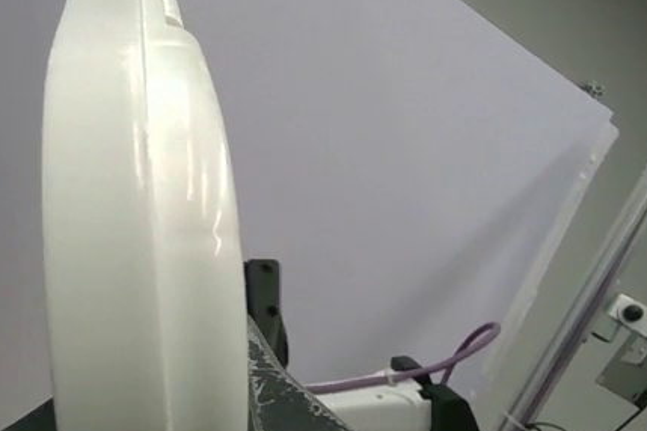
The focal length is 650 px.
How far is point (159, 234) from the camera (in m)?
0.07
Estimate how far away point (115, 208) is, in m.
0.07
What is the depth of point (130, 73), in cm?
7.5
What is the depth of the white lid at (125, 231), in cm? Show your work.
Actual size ≈ 2.2 cm
Edges: (43, 236), (238, 226)
Size in the image = √((238 - 43)² + (236 - 226)²) = 195 px
Distance = focal length × actual size / size in the image = 650 × 2.2 / 195 = 7.3 cm
